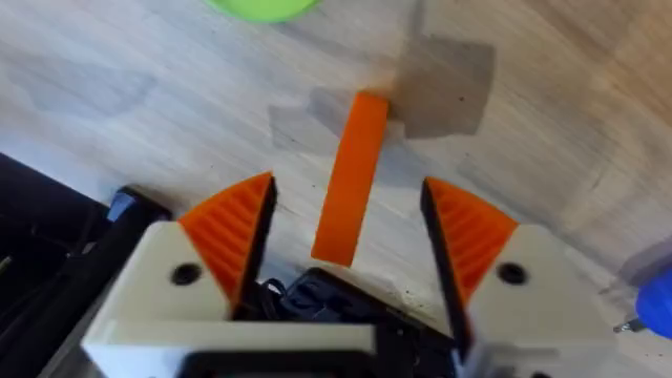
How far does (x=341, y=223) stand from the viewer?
170 mm

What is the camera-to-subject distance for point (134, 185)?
30.6 cm

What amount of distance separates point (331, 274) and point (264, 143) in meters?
0.140

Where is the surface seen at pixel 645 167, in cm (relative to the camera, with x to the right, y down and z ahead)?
(16.7, -0.9, 21.1)

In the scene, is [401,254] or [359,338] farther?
[401,254]

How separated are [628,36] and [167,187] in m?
0.301

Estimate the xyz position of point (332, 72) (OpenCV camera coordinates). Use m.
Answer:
(-0.005, -0.061, 0.211)

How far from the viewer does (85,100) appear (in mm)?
258

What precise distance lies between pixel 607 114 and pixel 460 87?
75 millimetres

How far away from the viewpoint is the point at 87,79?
24.6 centimetres

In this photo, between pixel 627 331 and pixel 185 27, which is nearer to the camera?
pixel 185 27

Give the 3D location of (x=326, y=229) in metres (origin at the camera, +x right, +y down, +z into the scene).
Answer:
(-0.007, 0.020, 0.170)

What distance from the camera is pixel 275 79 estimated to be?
0.220 m

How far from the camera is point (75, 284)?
0.842 ft

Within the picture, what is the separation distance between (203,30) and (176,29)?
0.016m

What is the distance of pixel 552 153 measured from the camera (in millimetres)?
217

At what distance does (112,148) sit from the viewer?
0.283m

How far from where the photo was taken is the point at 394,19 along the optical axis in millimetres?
187

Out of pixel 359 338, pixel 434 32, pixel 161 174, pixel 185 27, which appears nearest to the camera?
pixel 359 338

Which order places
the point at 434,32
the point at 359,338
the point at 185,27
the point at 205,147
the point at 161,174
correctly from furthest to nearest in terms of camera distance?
the point at 161,174, the point at 205,147, the point at 185,27, the point at 434,32, the point at 359,338

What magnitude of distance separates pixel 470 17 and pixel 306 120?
0.347 ft

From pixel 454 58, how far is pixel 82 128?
0.257 m

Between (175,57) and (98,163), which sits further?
(98,163)
